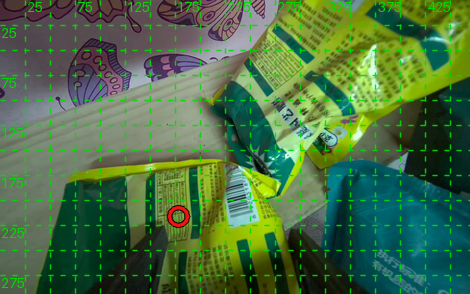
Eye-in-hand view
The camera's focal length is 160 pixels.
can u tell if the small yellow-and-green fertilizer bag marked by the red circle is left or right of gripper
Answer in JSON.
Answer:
{"value": "left"}
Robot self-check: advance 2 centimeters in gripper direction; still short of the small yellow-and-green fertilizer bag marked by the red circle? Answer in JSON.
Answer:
{"value": false}
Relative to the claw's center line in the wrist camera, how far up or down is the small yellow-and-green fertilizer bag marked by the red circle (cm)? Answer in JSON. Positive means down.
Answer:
{"down_cm": -0.8}
